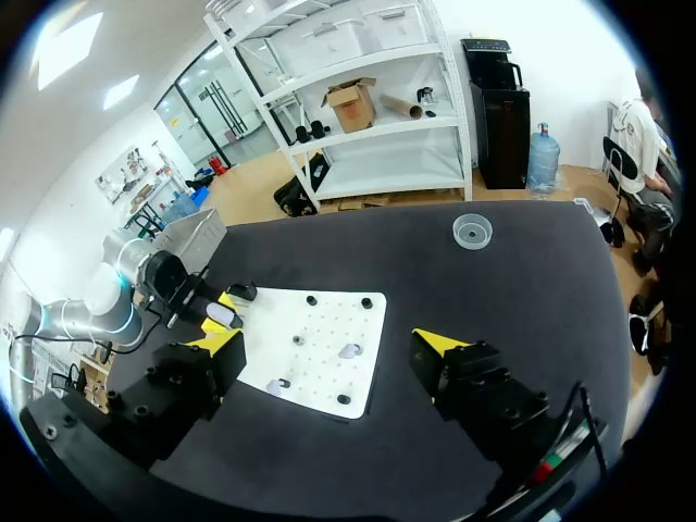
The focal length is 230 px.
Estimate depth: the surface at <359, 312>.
0.28 m
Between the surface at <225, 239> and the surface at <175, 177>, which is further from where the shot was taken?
the surface at <175, 177>
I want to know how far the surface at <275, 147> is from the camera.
3.52 m
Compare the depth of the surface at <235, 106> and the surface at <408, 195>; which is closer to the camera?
the surface at <408, 195>
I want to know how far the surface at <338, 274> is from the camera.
0.35 m
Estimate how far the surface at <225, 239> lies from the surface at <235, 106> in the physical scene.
3.63 m
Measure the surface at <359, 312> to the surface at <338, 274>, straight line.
0.08 m
